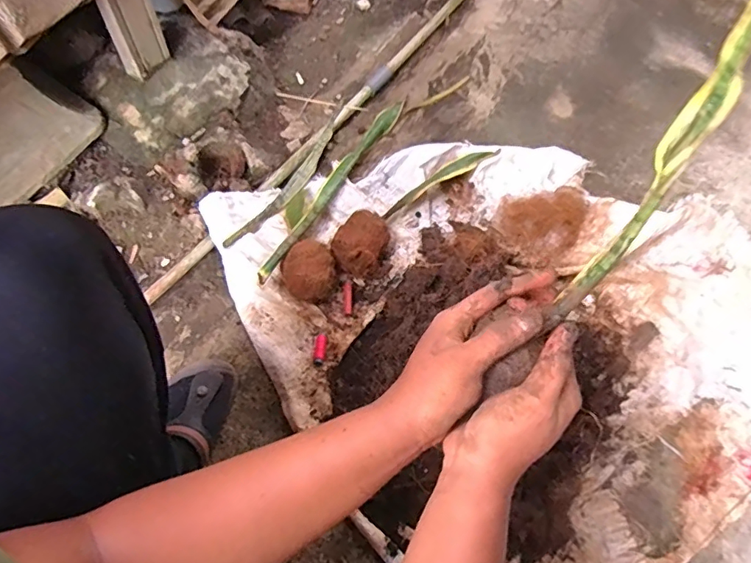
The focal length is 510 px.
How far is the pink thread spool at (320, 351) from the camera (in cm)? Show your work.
Opposite edges: (322, 333), (317, 365)
True size ≈ 5.0 cm
Size in pixels = √((322 − 317)² + (365 − 333)²) = 32 px
Depth = focal length × true size / size in pixels = 510 × 5.0 / 32 = 79.7 cm
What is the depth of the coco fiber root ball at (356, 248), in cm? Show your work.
Opposite edges: (374, 212), (344, 273)
True size ≈ 11.2 cm
Size in pixels = √((374 − 344)² + (273 − 212)²) = 68 px
Depth = focal length × true size / size in pixels = 510 × 11.2 / 68 = 84.0 cm
